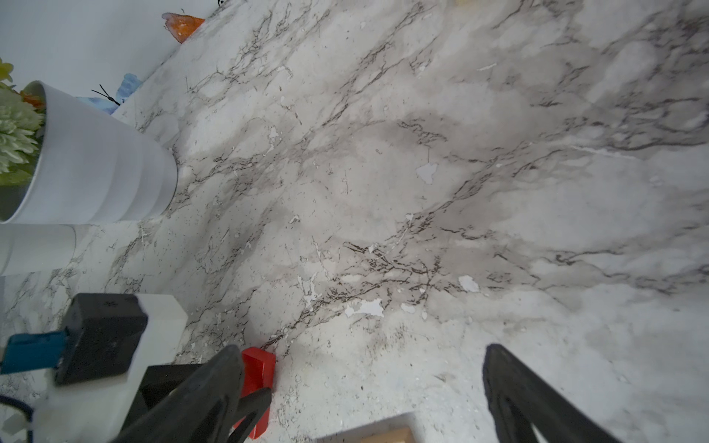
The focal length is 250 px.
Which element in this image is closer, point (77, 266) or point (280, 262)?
point (280, 262)

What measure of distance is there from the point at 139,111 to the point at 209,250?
0.903 feet

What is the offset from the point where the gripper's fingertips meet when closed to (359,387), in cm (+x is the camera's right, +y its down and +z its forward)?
(0.2, 7.1, 9.7)

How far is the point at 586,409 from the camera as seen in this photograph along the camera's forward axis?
0.138 meters

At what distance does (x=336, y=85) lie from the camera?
0.770 ft

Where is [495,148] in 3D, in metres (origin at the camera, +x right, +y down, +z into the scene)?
(0.097, -0.046, 0.172)

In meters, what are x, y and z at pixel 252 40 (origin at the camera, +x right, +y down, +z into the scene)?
(-0.122, -0.198, 0.293)

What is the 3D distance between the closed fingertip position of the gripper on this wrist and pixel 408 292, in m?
0.098

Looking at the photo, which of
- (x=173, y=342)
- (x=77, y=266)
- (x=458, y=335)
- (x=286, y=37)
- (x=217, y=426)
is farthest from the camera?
(x=77, y=266)

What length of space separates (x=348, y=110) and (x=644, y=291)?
8.99 inches

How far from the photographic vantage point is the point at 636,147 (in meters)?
0.142

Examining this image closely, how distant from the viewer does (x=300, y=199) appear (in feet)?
0.776

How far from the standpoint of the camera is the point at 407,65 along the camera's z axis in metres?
0.207

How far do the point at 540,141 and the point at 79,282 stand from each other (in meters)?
0.628

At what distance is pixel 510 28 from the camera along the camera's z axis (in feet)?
0.583

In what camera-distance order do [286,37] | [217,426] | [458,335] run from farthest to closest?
[286,37], [458,335], [217,426]

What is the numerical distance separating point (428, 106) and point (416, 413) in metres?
0.211

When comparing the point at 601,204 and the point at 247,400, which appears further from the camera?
the point at 247,400

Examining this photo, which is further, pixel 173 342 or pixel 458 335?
pixel 458 335

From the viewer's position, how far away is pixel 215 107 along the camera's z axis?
0.306 meters

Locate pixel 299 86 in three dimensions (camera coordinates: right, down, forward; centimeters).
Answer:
(-5.8, -12.7, 25.4)

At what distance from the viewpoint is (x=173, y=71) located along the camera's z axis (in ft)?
1.167

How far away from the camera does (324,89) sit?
240mm

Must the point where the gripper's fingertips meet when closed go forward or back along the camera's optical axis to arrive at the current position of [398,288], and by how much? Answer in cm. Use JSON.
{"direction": "forward", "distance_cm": 9.4}

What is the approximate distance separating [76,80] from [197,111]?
26.4 cm

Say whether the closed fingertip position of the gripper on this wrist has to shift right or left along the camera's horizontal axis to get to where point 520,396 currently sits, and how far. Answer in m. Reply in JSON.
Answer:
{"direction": "right", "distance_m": 0.051}

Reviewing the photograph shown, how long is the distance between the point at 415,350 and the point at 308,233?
0.410 ft
